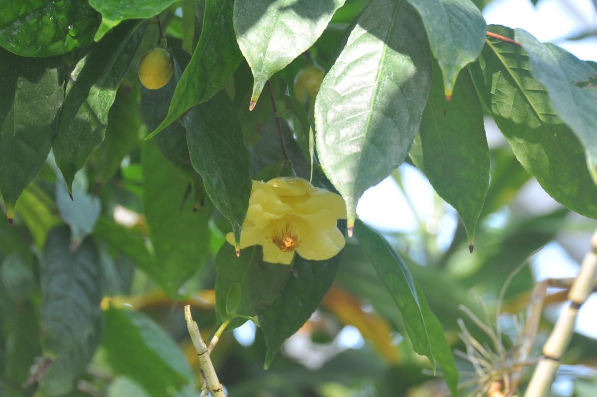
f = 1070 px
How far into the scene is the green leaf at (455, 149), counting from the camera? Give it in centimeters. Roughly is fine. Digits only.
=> 52
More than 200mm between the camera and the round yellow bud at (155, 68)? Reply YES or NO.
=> YES.
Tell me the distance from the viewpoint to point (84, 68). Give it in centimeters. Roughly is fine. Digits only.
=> 53
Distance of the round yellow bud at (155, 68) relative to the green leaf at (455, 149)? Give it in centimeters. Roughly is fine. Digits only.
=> 15
